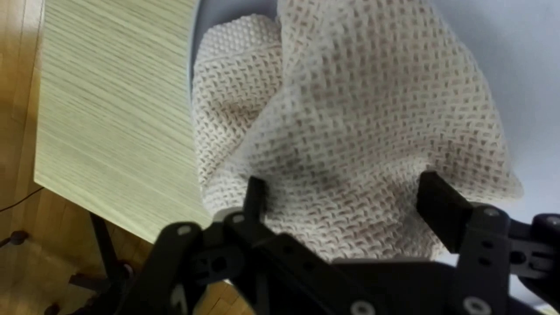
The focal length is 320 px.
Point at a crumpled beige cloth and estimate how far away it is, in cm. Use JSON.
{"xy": [359, 109], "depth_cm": 13.4}
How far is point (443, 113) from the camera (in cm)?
14.3
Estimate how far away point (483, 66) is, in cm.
15.5
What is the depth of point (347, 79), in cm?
12.8
